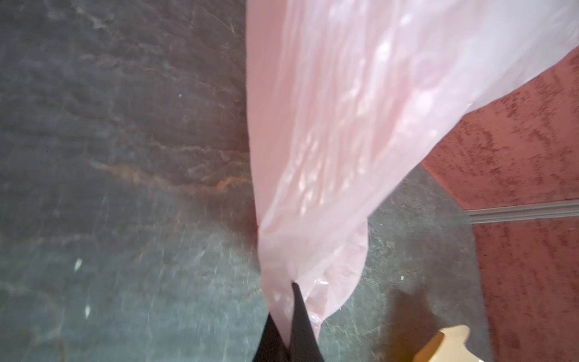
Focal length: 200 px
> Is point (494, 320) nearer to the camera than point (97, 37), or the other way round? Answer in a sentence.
I'd say point (97, 37).
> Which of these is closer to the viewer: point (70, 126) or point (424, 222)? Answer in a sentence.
The nearer one is point (70, 126).
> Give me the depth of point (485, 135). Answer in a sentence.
It's roughly 44.3 cm from the lens.
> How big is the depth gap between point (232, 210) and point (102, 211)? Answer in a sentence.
My estimate is 5.8 cm.
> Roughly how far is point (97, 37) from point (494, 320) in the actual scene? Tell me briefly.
Around 101.8 cm, point to point.
